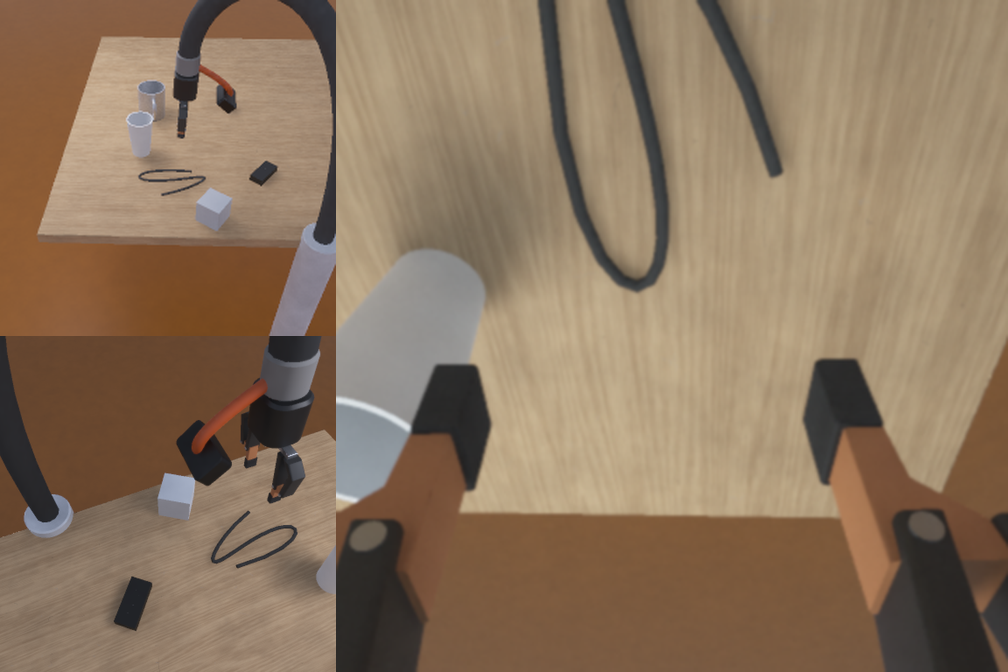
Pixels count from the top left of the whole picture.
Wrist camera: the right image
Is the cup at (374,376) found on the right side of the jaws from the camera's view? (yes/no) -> No.
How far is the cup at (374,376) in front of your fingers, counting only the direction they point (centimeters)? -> 9.6
